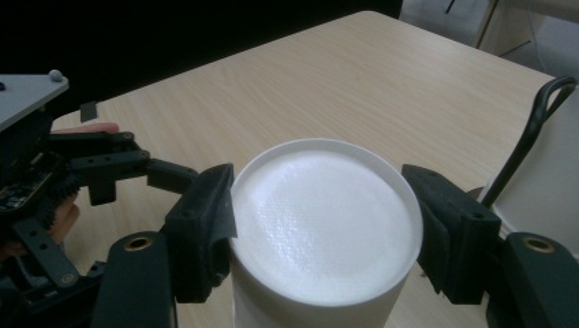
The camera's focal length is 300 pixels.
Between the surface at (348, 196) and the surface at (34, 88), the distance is 7.0 inches.
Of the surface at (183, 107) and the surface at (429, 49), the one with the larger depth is the surface at (429, 49).
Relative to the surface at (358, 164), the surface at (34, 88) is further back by 2.6 inches.
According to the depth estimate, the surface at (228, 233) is 2.9 inches from the camera.
